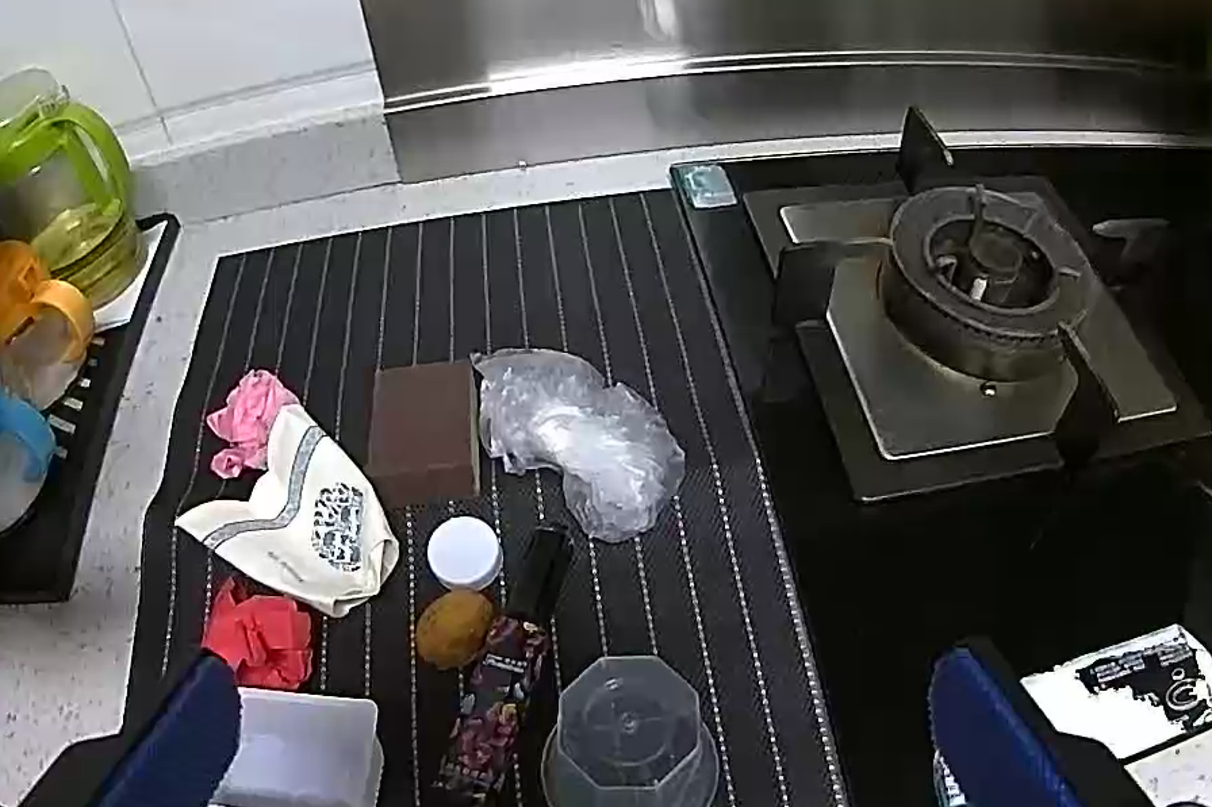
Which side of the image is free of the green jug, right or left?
right
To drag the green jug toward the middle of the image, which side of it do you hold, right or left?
right
